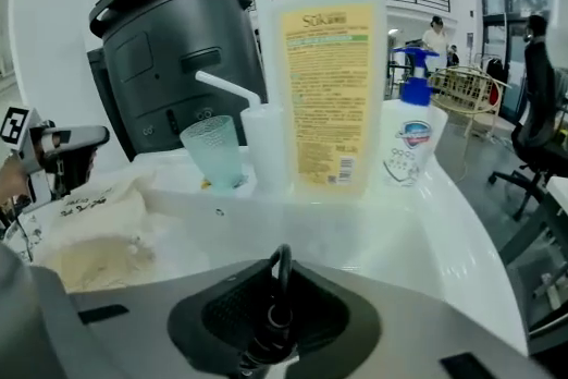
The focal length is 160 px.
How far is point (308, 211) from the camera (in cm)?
21.8
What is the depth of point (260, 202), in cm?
23.4
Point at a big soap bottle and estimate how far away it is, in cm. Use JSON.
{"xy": [326, 89], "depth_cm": 12.8}
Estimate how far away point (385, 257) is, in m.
0.190
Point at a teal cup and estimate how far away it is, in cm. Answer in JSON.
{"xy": [209, 150], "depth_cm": 21.2}
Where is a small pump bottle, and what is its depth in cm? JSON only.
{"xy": [410, 138], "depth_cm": 14.2}
